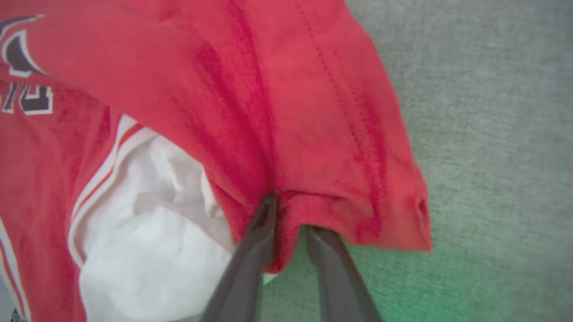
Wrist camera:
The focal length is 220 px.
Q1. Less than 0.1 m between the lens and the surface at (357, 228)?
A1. yes

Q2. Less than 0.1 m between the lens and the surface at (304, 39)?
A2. yes

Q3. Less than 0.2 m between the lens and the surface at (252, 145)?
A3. yes

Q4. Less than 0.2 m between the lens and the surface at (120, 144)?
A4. yes

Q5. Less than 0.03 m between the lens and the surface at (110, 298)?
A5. no

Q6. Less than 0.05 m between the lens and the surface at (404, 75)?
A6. no

